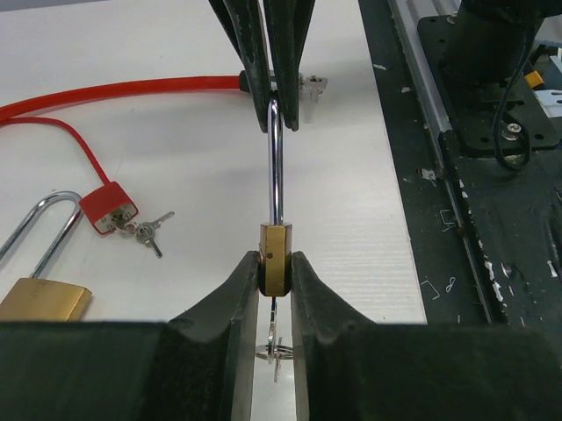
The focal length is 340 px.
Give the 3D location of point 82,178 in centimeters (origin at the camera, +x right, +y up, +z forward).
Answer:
(-17.9, 3.3, 30.2)

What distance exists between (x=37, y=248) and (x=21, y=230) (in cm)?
2.7

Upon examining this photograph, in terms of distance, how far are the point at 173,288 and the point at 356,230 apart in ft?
0.440

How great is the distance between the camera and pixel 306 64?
36.0cm

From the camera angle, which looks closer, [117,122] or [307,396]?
[307,396]

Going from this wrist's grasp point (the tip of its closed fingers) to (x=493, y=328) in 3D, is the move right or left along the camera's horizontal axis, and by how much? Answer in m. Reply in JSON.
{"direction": "right", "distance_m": 0.025}

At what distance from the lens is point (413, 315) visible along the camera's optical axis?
0.208m

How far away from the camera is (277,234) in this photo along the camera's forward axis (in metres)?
0.123

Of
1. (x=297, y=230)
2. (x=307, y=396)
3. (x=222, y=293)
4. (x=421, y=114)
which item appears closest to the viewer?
(x=307, y=396)

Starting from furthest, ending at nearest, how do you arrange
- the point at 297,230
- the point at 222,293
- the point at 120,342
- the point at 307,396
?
the point at 297,230 > the point at 222,293 > the point at 307,396 > the point at 120,342

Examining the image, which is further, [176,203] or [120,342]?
[176,203]

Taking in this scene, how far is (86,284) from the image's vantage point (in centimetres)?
24.2

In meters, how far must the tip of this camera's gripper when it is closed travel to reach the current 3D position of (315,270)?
0.087

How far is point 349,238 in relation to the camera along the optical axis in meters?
0.241

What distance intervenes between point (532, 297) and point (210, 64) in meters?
0.363

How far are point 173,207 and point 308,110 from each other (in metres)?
0.152

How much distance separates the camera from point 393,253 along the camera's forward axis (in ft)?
0.759

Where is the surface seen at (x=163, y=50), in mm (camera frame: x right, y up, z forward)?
(-144, 199, 407)

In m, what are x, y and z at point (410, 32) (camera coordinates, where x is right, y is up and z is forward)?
(0.142, 0.203, 0.376)

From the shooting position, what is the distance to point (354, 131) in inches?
11.80

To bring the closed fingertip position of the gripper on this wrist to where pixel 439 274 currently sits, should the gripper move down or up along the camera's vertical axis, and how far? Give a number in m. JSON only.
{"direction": "down", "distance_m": 0.022}

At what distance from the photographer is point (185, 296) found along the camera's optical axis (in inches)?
9.04

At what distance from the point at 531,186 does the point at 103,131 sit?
37.5cm

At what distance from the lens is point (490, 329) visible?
34mm

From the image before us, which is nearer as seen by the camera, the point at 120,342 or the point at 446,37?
the point at 120,342

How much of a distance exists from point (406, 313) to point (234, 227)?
13.2cm

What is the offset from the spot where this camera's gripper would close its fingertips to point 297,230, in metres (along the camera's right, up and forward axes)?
(0.014, 0.008, 0.100)
